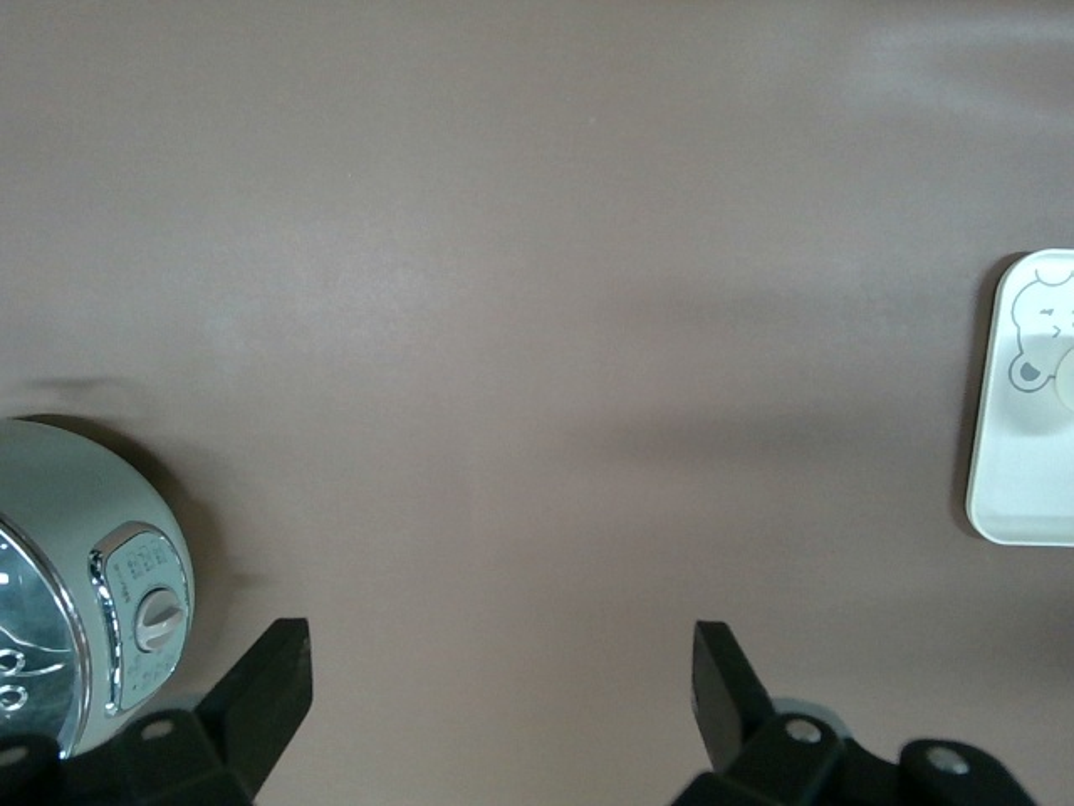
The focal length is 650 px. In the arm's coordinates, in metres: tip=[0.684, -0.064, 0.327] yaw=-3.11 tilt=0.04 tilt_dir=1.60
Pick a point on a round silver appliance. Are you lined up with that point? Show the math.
Round silver appliance: at (84, 588)
Going straight down, the gripper lands at: (529, 437)
Gap right in the picture: about -0.264 m
Gap up in the picture: about -0.067 m
Picture right, in the arm's axes = (cos(yaw), sin(yaw)) = (cos(-3.11), sin(-3.11)) = (-1.000, -0.032)
Picture up, in the arm's axes = (-sin(yaw), cos(yaw)) = (0.032, -1.000)
Move = gap right * picture right + gap up * picture up = -0.264 * (-1.000, -0.032) + (-0.067) * (0.032, -1.000) = (0.262, 0.075) m
Target = tip + move = (0.684, -0.064) + (0.262, 0.075) = (0.946, 0.011) m
Length of the move = sqrt(0.262^2 + 0.075^2) = 0.273 m
Lined up (within 0.02 m)? 0.273 >= 0.02, so no
